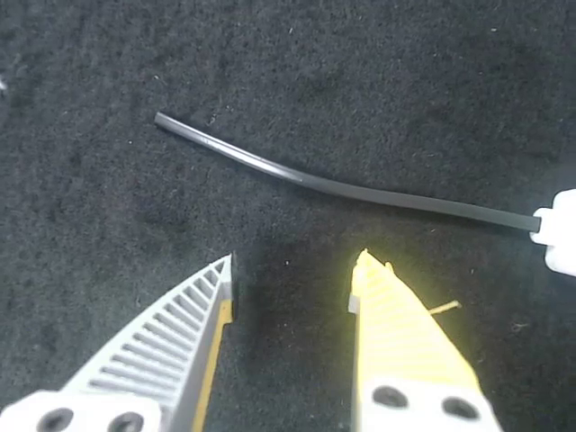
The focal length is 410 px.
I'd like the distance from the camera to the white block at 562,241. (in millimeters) 128 mm, roughly.
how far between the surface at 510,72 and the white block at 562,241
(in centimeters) Just about 6 cm.
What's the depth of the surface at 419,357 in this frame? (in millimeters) Close to 83 mm.
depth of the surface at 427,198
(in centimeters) Depth: 13 cm.
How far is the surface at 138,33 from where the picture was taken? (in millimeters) I'd say 136 mm.
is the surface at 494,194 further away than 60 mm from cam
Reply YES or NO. YES
